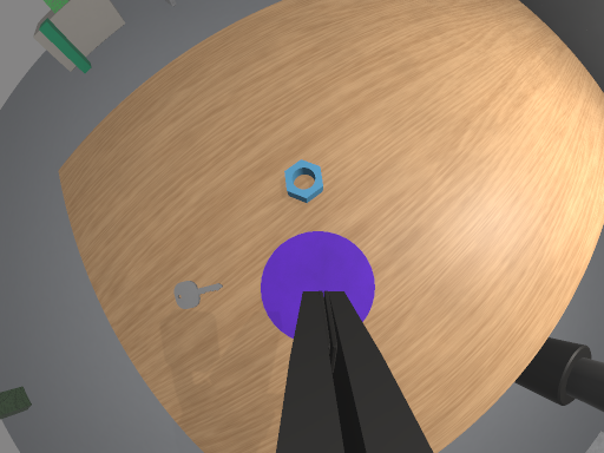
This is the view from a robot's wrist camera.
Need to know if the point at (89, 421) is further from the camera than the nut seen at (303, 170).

yes

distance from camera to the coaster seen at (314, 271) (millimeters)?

223 millimeters

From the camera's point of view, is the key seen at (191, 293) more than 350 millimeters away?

no

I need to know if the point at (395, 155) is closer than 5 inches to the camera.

no

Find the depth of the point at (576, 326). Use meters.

0.90 meters

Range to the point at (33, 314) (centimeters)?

110 centimeters

